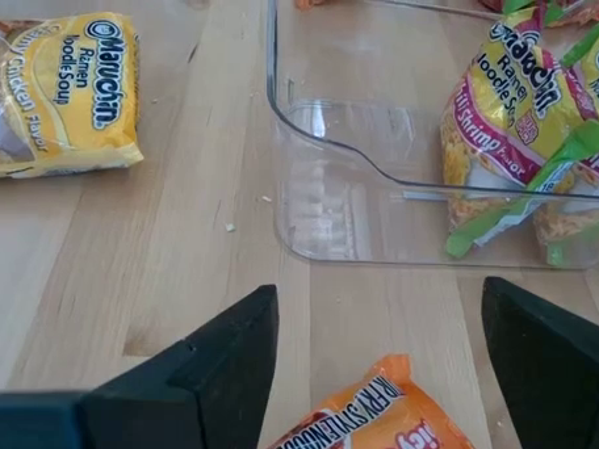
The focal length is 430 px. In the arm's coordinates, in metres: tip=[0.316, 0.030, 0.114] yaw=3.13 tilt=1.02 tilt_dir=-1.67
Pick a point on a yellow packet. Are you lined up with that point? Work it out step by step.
Yellow packet: pixel (41, 110)
Where the gripper would land if lowered vertically: (324, 412)
Error right in the image ≈ -0.166 m
Error up in the image ≈ 0.152 m
Image right, in the arm's axes = (cos(yaw), sin(yaw)) = (cos(3.13), sin(3.13)) = (-1.000, 0.012)
Image up, in the arm's axes = (-sin(yaw), cos(yaw)) = (-0.012, -1.000)
Move = error right * image right + error up * image up = -0.166 * (-1.000, 0.012) + 0.152 * (-0.012, -1.000) = (0.164, -0.154) m
Goal = tip + move = (0.316, 0.030) + (0.164, -0.154) = (0.480, -0.124) m
Length of the move = sqrt(0.164^2 + (-0.154)^2) = 0.225 m
Lined up (within 0.02 m)? 0.225 >= 0.02, so no
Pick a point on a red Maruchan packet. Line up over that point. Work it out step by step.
Red Maruchan packet: pixel (377, 431)
Where the gripper would land if lowered vertically: (324, 412)
Error right in the image ≈ 0.021 m
Error up in the image ≈ -0.009 m
Image right, in the arm's axes = (cos(yaw), sin(yaw)) = (cos(3.13), sin(3.13)) = (-1.000, 0.012)
Image up, in the arm's axes = (-sin(yaw), cos(yaw)) = (-0.012, -1.000)
Move = error right * image right + error up * image up = 0.021 * (-1.000, 0.012) + (-0.009) * (-0.012, -1.000) = (-0.021, 0.009) m
Goal = tip + move = (0.316, 0.030) + (-0.021, 0.009) = (0.295, 0.039) m
Length of the move = sqrt((-0.021)^2 + 0.009^2) = 0.023 m
Lined up before moving (within 0.02 m)? 0.023 >= 0.02, so no
